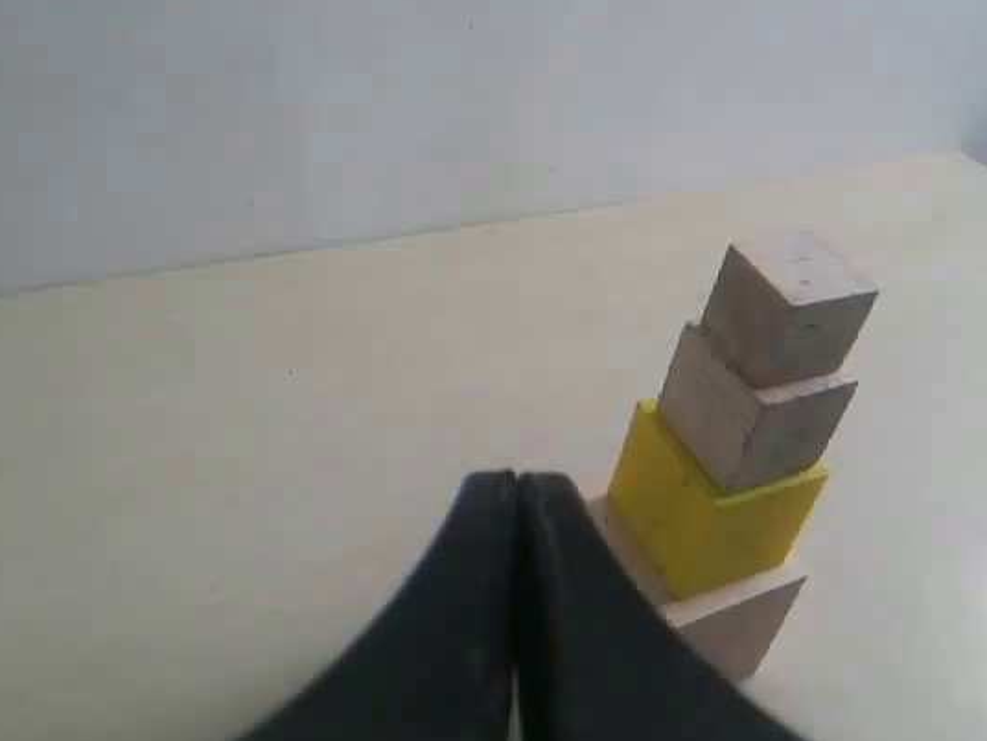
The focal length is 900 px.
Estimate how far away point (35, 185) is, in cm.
55.5
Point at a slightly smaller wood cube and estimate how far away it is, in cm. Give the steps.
Position in the image: (754, 435)
Opposite edges: (661, 391), (825, 447)
Size in the image = √((825 − 661)² + (447 − 391)²) = 173 px
Real size ≈ 6.8 cm
Depth = focal length × real size / size in the image = 900 × 6.8 / 173 = 35.4 cm
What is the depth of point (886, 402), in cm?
64.0
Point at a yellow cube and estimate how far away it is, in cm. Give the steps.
Position in the image: (706, 537)
Opposite edges: (613, 479), (791, 545)
Size in the image = √((791 − 613)² + (545 − 479)²) = 190 px
Real size ≈ 8.2 cm
Depth = focal length × real size / size in the image = 900 × 8.2 / 190 = 38.8 cm
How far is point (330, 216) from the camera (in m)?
0.671
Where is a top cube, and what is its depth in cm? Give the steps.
Position in the image: (787, 310)
Opposite edges: (746, 380), (820, 241)
Size in the image = √((820 − 746)² + (380 − 241)²) = 157 px
Real size ≈ 5.9 cm
Depth = focal length × real size / size in the image = 900 × 5.9 / 157 = 33.8 cm
